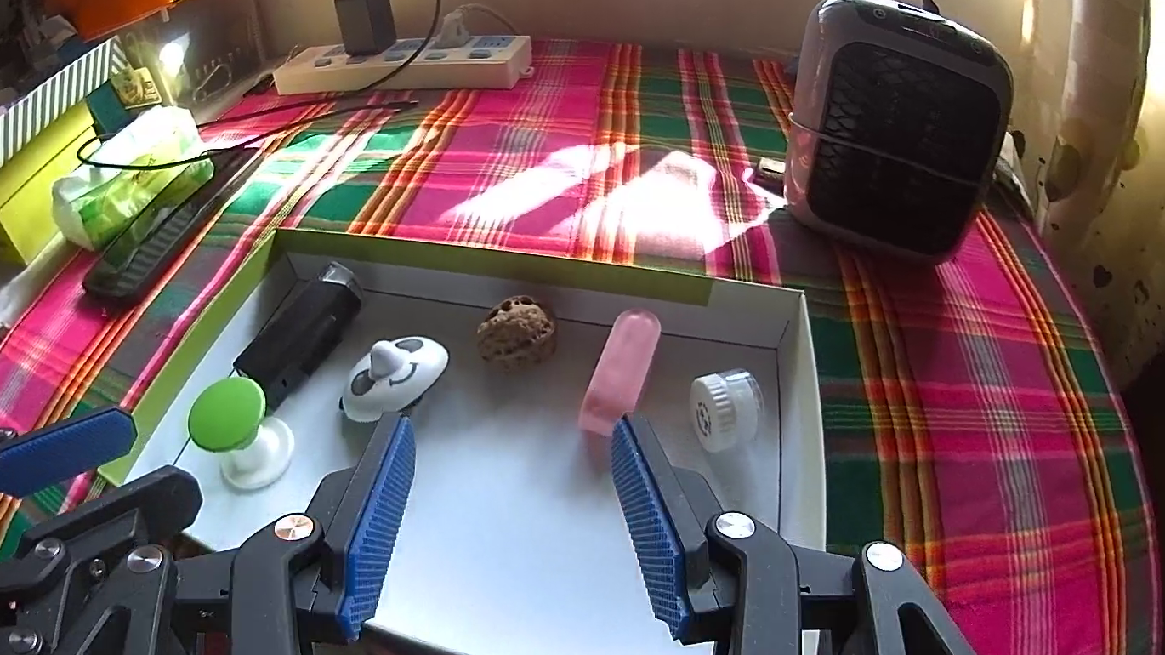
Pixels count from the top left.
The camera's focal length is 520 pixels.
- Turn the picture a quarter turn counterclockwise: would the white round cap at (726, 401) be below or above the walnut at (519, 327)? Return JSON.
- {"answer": "above"}
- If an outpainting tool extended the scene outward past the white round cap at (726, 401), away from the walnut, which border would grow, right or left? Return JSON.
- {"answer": "right"}
